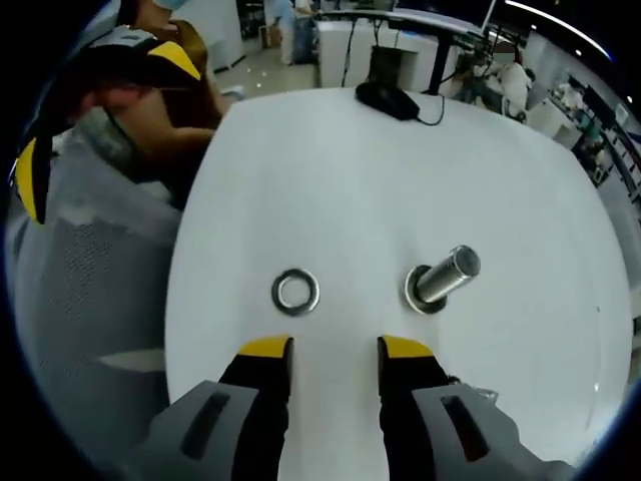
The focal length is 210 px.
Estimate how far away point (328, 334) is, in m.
0.140
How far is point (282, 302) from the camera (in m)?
0.150
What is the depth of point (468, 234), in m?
0.173
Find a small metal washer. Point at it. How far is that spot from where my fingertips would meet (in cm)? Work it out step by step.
Where the fingertips would meet: at (334, 341), depth ≈ 12.5 cm
Small metal washer: at (307, 306), depth ≈ 14.8 cm
Ahead = object depth − fingertip depth = 14.8 − 12.5 = 2.3 cm
Right of the fingertips ≈ -1.9 cm
Down from the fingertips ≈ -1.8 cm
Total distance = √(ahead² + right² + down²) = √(2.3² + (-1.9)² + (-1.8)²) = 3.5 cm
